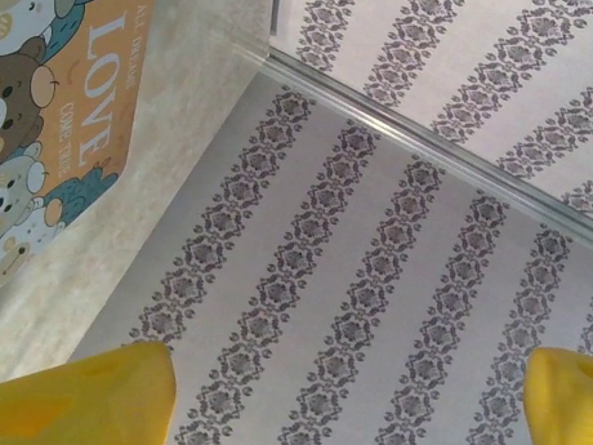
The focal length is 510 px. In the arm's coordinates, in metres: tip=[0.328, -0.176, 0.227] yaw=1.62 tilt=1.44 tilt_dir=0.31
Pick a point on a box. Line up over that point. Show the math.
Box: pixel (31, 90)
Spot straight below the gripper: left of the picture
Gap right in the picture ≈ -0.010 m (measured in the arm's xy plane; from this camera angle, the point appears right of the landing spot)
Gap up in the picture ≈ -0.112 m
Picture right, in the arm's axes = (cos(yaw), sin(yaw)) = (cos(1.62), sin(1.62)) = (-0.049, 0.999)
Picture up, in the arm's axes = (-sin(yaw), cos(yaw)) = (-0.999, -0.049)
Move = gap right × picture right + gap up × picture up = -0.010 × (-0.049, 0.999) + (-0.112) × (-0.999, -0.049) = (0.112, -0.005) m
Goal = tip + move = (0.328, -0.176) + (0.112, -0.005) = (0.440, -0.181) m
Length of the move = √(0.112² + (-0.005)²) = 0.112 m
Already lined up (within 0.02 m)? 0.112 ≥ 0.02, so no
